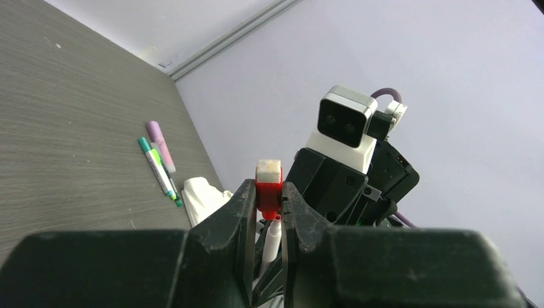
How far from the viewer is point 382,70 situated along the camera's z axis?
73.8 cm

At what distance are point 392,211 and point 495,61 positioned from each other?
63.0 cm

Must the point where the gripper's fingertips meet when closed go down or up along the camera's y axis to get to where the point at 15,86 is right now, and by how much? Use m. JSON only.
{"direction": "up", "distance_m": 0.106}

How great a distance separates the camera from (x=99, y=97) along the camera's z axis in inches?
19.17

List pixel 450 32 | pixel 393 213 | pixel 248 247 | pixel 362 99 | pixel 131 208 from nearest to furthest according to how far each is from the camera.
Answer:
pixel 248 247, pixel 362 99, pixel 393 213, pixel 131 208, pixel 450 32

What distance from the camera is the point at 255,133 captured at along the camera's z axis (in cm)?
80.7

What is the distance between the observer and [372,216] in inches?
12.30

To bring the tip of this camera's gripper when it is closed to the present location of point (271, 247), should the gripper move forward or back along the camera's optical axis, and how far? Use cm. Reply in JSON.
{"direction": "forward", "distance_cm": 3.3}

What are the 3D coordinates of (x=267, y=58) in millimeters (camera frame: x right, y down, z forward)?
(-14, -288, 818)

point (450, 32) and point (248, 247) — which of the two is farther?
point (450, 32)

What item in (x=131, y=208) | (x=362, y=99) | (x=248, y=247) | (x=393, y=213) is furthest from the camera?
(x=131, y=208)

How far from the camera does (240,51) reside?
0.840m

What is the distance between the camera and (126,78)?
1.978 feet

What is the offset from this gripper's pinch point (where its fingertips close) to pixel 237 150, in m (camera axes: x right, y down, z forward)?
(-0.098, -0.033, 0.666)

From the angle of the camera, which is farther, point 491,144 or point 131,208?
point 491,144

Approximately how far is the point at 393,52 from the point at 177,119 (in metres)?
0.602

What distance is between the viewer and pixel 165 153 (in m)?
0.564

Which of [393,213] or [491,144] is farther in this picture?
[491,144]

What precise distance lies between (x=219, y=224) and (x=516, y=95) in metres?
0.846

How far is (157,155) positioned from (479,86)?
770 millimetres

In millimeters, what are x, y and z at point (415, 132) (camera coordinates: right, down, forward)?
(367, -59, 704)

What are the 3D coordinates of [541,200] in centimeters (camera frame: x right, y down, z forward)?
(61.6, 10.2, 62.8)

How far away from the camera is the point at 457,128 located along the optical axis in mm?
682

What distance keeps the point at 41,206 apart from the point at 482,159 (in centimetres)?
84.6

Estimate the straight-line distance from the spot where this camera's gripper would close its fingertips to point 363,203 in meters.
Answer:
0.115

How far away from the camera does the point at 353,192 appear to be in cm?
21.0

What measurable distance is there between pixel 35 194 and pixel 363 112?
1.153 feet
